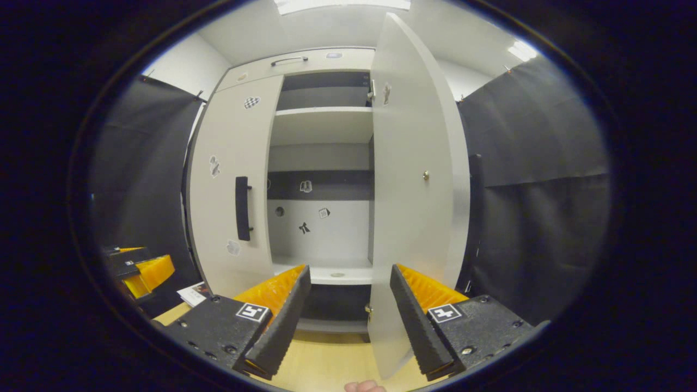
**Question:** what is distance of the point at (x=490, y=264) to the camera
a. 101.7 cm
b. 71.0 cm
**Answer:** b

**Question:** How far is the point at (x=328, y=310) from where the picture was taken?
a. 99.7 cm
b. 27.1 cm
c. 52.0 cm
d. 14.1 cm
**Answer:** c

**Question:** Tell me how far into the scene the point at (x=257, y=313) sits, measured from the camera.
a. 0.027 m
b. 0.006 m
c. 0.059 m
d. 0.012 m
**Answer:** c

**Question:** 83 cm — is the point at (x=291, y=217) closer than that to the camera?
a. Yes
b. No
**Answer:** a

